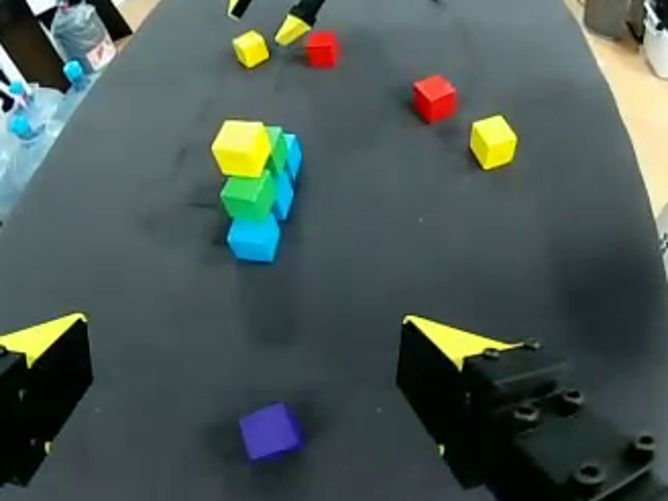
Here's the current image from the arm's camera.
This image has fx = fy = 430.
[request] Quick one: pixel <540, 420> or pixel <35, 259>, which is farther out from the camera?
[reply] pixel <35, 259>
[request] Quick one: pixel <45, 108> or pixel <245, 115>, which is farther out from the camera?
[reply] pixel <45, 108>
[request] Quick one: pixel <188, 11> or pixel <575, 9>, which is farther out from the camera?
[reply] pixel <575, 9>
